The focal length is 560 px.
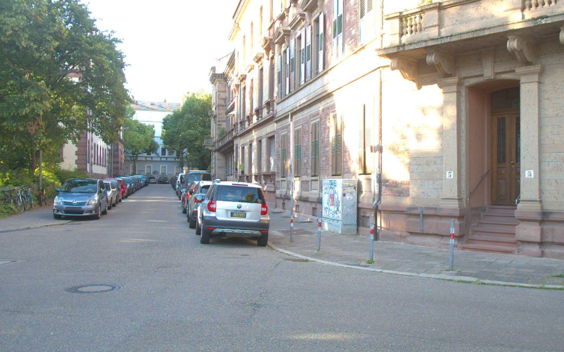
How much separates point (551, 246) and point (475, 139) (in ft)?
10.6

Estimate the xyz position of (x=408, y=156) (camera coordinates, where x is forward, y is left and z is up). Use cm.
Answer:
(1487, -336, 50)

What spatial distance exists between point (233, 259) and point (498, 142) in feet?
25.1

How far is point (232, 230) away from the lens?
14.4 metres

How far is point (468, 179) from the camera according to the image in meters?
13.7

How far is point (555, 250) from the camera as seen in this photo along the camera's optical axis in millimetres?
11939

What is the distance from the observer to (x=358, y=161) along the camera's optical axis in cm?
1734

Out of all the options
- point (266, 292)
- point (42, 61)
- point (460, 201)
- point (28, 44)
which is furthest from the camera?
point (42, 61)

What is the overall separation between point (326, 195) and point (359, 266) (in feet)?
23.5

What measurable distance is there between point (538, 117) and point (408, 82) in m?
3.69

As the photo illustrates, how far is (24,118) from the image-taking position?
88.2 feet

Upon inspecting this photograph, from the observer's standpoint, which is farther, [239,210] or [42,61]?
[42,61]

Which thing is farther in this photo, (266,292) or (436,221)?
(436,221)

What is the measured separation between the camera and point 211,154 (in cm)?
7538

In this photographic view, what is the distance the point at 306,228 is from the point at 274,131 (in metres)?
11.5

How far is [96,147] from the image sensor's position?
63.7m

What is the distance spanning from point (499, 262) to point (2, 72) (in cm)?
2850

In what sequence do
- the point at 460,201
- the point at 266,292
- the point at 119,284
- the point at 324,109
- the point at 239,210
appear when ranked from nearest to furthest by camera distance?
the point at 266,292 < the point at 119,284 < the point at 460,201 < the point at 239,210 < the point at 324,109

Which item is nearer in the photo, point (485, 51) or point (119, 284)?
point (119, 284)

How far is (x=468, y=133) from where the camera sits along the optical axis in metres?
13.8

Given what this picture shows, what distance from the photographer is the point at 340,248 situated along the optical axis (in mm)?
14064

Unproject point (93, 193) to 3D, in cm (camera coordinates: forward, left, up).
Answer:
(2463, 814, -71)

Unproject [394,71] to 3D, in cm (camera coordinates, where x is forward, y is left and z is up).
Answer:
(1448, -291, 257)
